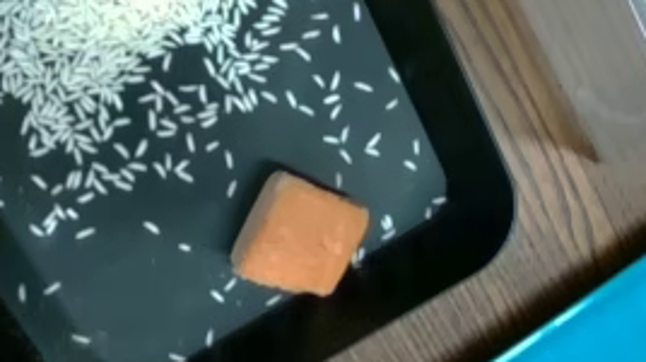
Give your best guess for how wide the orange cube at 304,230 is.
Just about 3.9 cm.
How far off is the orange cube at 304,230 from whoever took this picture?
I'd estimate 27.3 cm.
